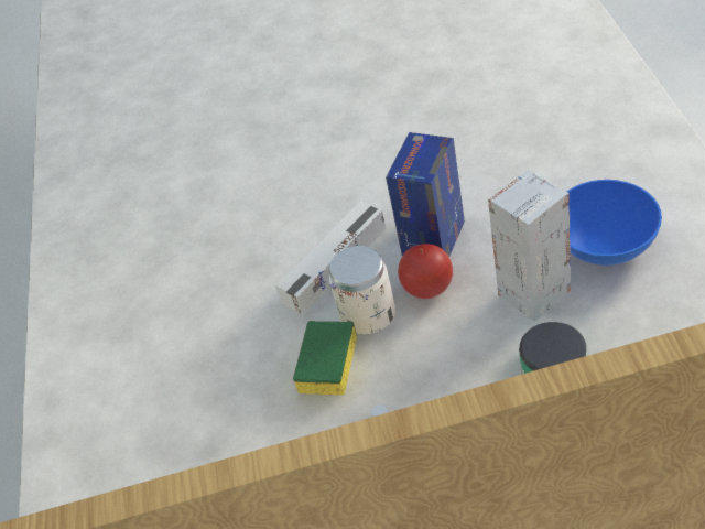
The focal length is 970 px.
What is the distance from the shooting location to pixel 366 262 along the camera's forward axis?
4.188 feet

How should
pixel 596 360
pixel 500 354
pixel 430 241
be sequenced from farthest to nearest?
pixel 430 241 → pixel 500 354 → pixel 596 360

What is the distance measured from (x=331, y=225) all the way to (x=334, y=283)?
229mm

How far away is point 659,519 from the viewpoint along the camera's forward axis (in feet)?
2.22

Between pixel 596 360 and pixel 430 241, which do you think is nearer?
pixel 596 360

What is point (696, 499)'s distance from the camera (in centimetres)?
66.8

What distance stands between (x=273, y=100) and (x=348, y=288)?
0.58 m

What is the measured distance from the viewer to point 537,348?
121.9 cm

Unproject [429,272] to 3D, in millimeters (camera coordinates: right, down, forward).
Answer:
(103, 11, 1304)

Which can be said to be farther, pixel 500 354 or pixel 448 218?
pixel 448 218

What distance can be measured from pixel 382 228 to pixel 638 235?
37.3 centimetres

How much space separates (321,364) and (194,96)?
0.72 metres

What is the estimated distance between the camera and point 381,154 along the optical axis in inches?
62.15

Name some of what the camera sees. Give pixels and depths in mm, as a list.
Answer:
- box [531,244]: 1185 mm
- can [550,346]: 1217 mm
- bowl [611,222]: 1381 mm

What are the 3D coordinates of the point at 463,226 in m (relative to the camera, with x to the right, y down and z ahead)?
(0.165, -0.057, 1.436)

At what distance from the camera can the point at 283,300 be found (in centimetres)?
138.3

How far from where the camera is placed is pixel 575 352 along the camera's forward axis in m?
1.20

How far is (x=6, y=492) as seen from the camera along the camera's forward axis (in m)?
2.24
